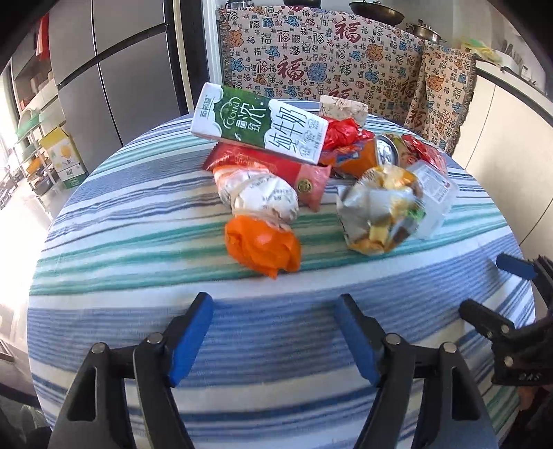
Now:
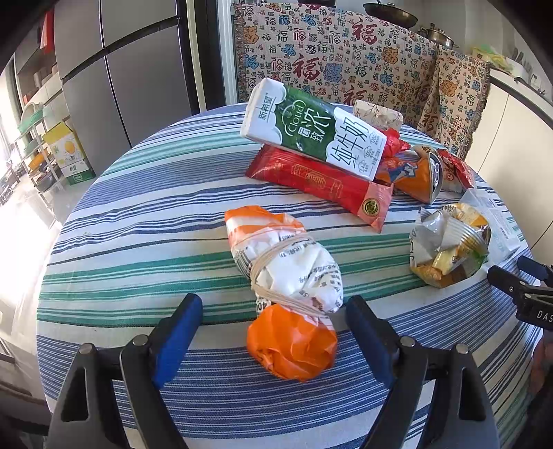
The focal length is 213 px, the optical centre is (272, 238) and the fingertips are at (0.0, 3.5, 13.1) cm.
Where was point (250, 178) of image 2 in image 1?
[205, 171]
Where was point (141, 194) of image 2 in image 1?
[118, 190]
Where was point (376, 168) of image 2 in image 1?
[319, 151]
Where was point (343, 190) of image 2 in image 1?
[277, 173]
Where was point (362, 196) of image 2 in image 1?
[295, 177]
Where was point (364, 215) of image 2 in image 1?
[299, 194]
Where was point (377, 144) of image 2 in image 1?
[317, 128]
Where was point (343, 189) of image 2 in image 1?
[277, 172]
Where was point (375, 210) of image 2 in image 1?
[308, 189]
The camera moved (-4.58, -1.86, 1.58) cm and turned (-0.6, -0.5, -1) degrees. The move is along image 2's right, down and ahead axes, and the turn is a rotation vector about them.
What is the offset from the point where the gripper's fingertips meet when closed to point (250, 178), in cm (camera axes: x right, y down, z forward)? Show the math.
Same point in image 1: (205, 171)
Lens distortion: too large to triangulate
Depth by eye ≈ 19.1 cm
Right of the camera ≈ -2.1 cm
Down from the camera ≈ -5.6 cm
Offset = (right, down, depth) − fingertips = (-2.1, -5.6, 19.1) − (0.0, 3.5, 13.1) = (-2.1, -9.1, 6.0) cm
If I closed now, would that point be between the fingertips? no
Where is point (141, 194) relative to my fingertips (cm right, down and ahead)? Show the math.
Same point in image 1: (118, 190)
Lens distortion: too large to triangulate
Depth by eye ≈ 18.2 cm
Right of the camera ≈ -13.3 cm
Down from the camera ≈ -4.4 cm
Offset = (right, down, depth) − fingertips = (-13.3, -4.4, 18.2) − (0.0, 3.5, 13.1) = (-13.3, -7.9, 5.1) cm
If I closed now, would that point be between the fingertips? no
